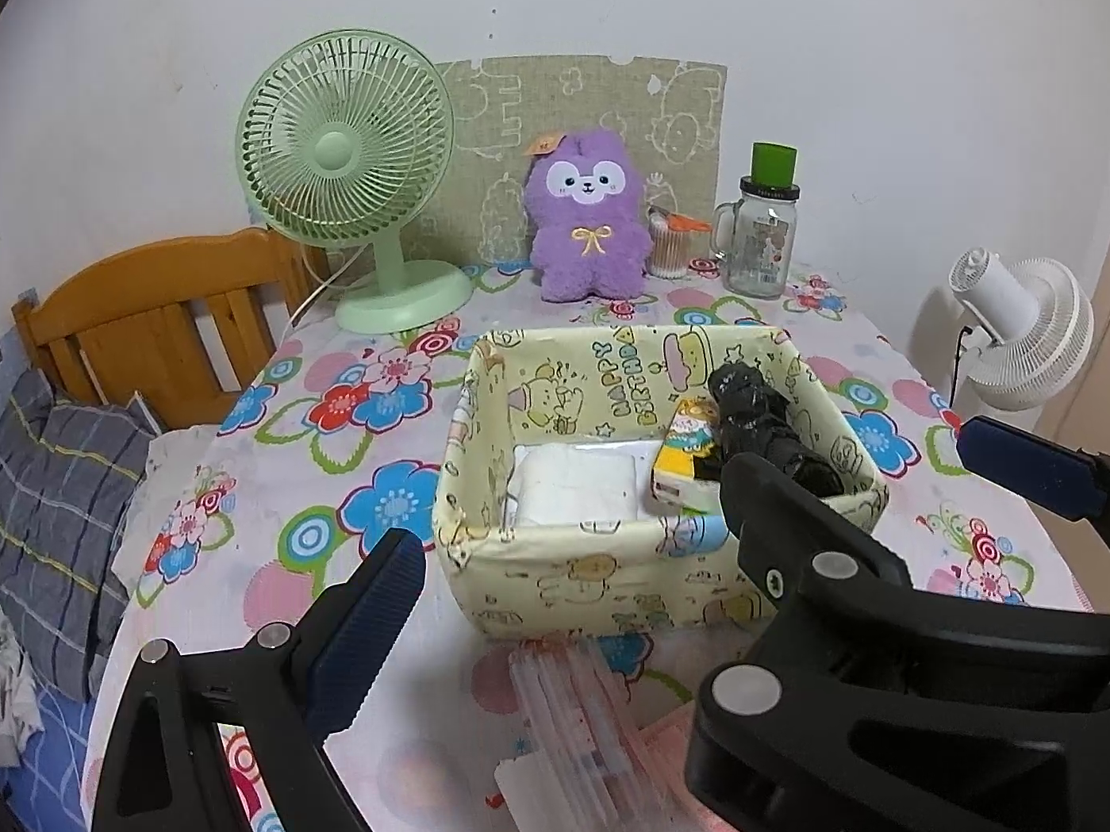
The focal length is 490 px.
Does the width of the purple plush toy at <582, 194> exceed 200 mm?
No.
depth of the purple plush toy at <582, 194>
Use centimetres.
Approximately 52 cm.
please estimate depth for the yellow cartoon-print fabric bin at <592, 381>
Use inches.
Approximately 12 in.
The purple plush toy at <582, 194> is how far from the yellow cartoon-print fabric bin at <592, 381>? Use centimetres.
Approximately 30 cm.
